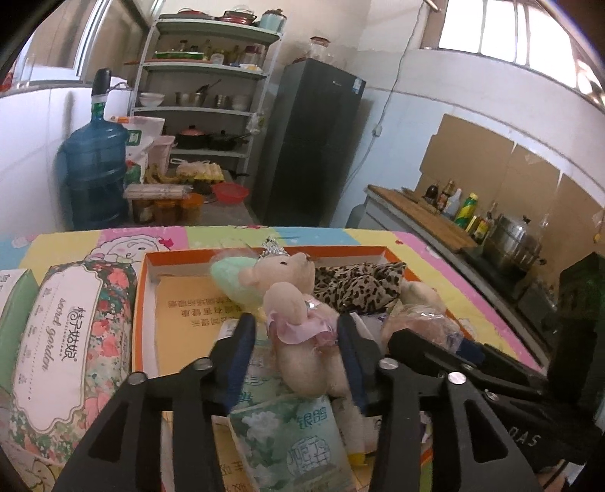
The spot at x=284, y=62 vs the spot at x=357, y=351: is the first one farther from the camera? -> Yes.
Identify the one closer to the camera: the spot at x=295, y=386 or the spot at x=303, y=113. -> The spot at x=295, y=386.
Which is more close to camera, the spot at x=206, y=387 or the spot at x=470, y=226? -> The spot at x=206, y=387.
